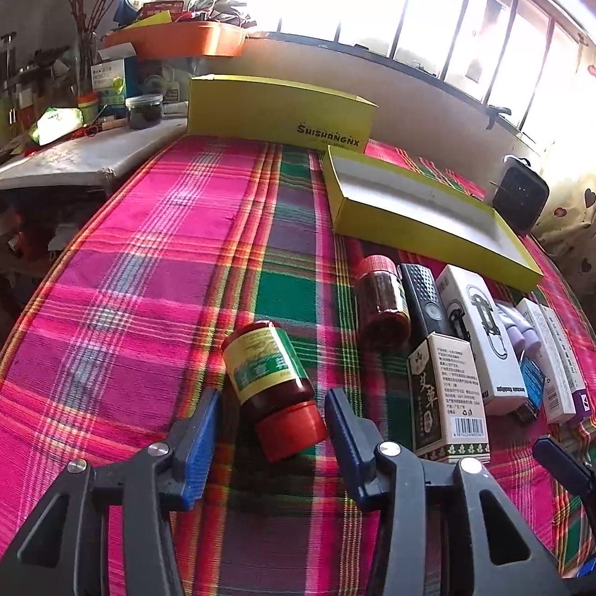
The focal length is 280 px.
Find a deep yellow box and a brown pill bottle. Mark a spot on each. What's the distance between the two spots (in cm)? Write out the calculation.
Deep yellow box: at (252, 108), depth ~ 31.6 cm
Brown pill bottle: at (272, 386), depth ~ 10.4 cm
Gap in the image plane ~ 32.5 cm
Depth gap = 31.6 - 10.4 = 21.2 cm
Distance = sqrt(gap in the image plane**2 + depth gap**2) = sqrt(32.5**2 + 21.2**2) = 38.8 cm
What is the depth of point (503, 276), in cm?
23.1
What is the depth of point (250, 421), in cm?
10.5
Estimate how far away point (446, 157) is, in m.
0.553
